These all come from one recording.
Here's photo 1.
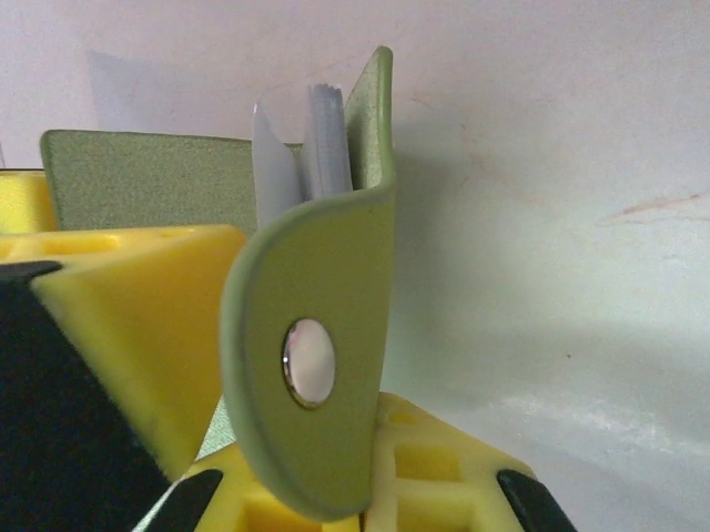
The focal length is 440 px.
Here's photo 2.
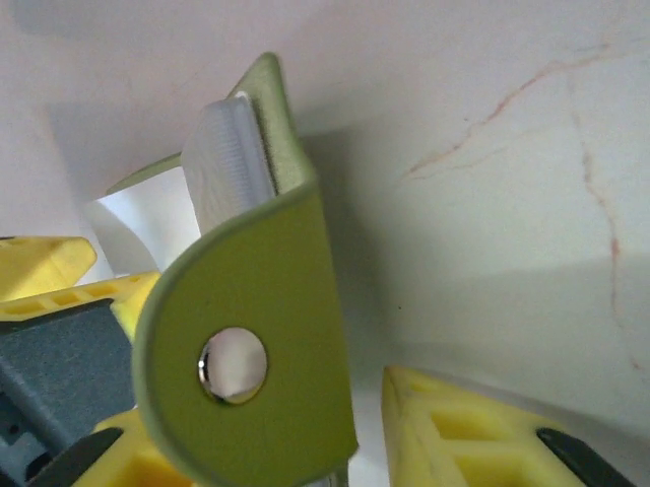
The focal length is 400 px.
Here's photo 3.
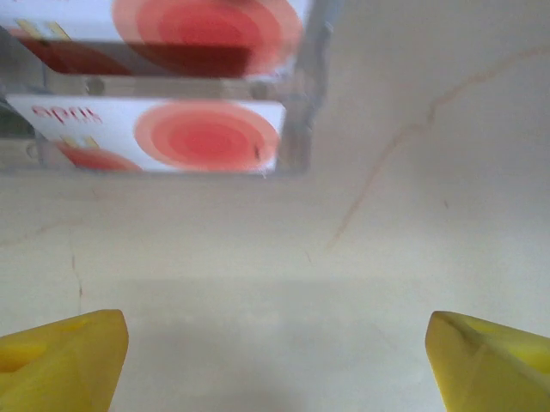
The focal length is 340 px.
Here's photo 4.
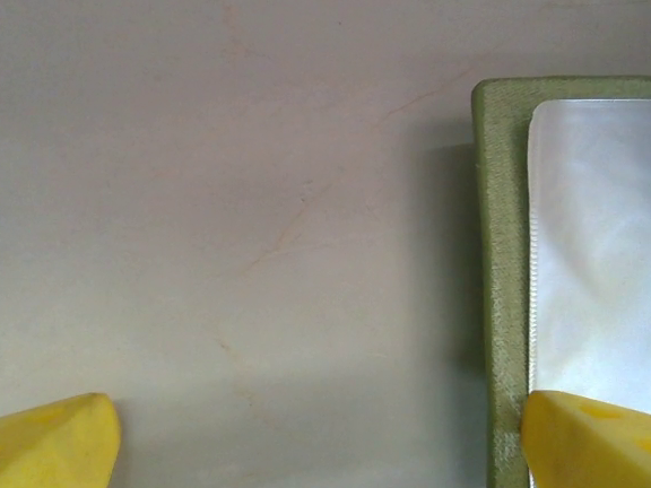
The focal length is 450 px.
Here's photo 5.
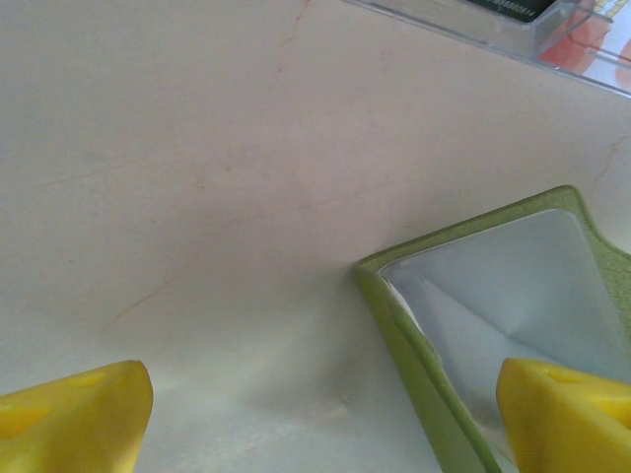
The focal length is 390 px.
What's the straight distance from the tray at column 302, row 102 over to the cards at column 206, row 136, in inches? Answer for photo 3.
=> 2.2 inches
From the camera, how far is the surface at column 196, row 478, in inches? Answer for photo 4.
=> 4.0 inches
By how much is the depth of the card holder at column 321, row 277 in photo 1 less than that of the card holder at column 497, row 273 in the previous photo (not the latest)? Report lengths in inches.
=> 1.6 inches
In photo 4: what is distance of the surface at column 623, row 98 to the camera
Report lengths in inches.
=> 4.0 inches
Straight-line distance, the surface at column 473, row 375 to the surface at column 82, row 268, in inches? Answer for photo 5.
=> 6.2 inches
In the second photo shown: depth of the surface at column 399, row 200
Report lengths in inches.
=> 4.0 inches
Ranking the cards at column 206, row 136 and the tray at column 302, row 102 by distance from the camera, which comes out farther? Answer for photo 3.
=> The tray
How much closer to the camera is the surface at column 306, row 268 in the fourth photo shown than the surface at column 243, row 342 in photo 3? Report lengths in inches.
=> 2.8 inches
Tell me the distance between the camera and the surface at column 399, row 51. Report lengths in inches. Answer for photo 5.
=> 6.2 inches
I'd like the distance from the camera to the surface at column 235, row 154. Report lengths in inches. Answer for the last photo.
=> 5.5 inches
